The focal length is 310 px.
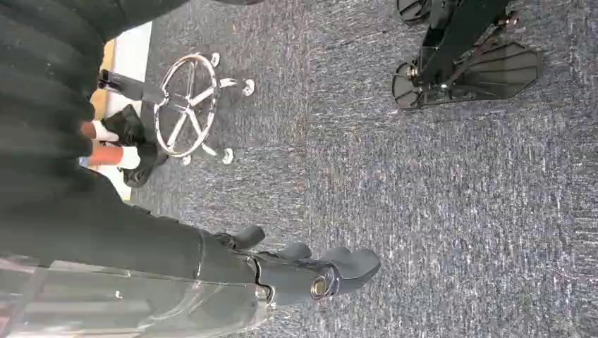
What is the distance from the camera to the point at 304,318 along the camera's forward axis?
636mm

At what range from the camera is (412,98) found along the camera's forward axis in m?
0.543

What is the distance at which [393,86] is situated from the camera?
1.851 ft

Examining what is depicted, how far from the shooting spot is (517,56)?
1.482ft

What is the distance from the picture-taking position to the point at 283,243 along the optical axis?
26.89 inches

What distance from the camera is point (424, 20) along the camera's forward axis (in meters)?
0.546

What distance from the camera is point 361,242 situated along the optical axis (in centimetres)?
57.8

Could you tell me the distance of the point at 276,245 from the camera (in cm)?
69.3

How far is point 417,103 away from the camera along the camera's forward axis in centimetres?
53.2
